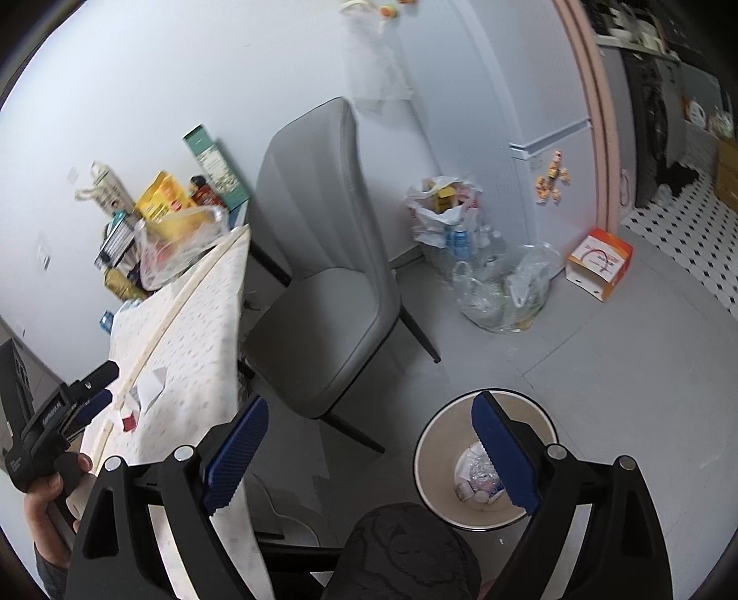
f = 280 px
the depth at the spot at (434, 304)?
roughly 119.0 centimetres
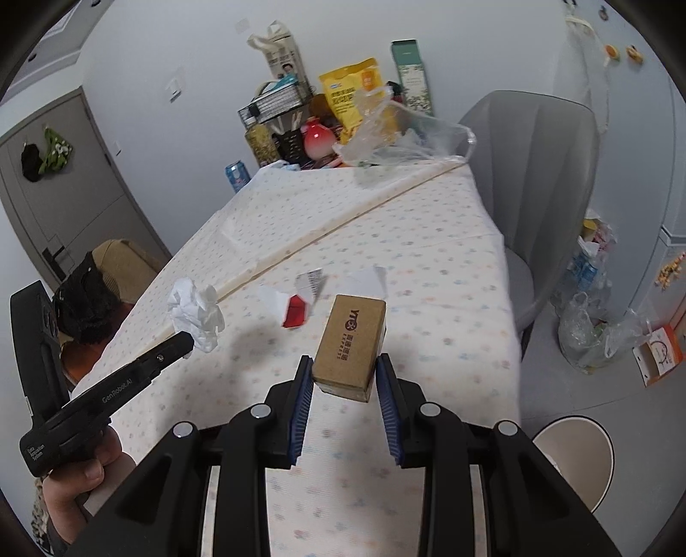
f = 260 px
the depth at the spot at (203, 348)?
roughly 19.2 centimetres
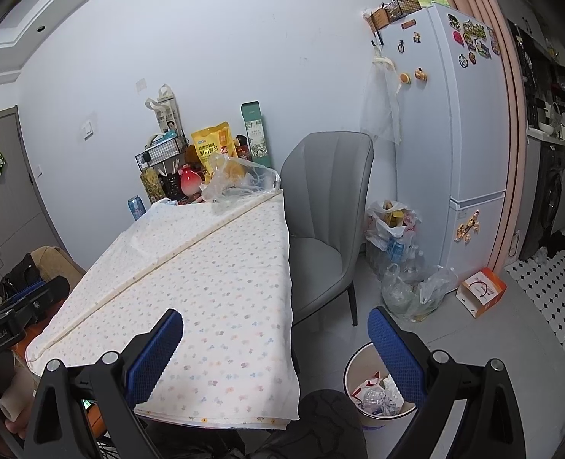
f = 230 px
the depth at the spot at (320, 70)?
roughly 101.2 centimetres
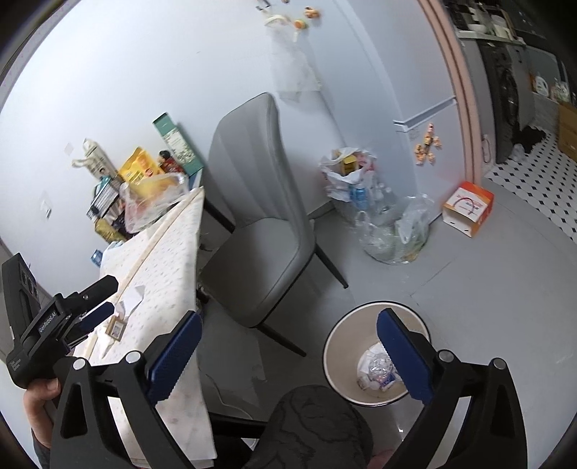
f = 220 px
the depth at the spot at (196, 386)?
roughly 22.2 centimetres
